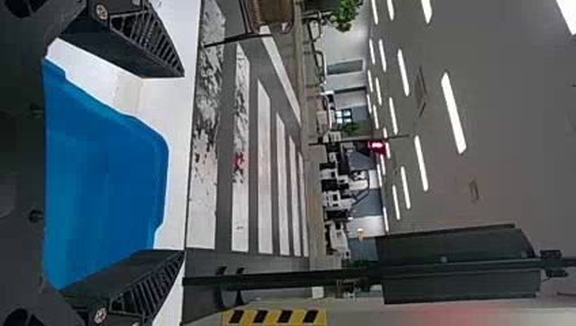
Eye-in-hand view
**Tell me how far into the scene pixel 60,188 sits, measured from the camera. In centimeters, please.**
32.5 cm

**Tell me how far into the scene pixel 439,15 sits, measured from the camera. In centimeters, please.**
424.5 cm

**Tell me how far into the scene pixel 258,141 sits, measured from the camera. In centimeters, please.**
365.9 cm

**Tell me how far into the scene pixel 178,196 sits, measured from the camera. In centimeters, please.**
55.4 cm

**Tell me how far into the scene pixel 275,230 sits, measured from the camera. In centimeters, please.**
389.8 cm

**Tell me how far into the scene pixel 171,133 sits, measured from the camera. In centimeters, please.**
55.7 cm

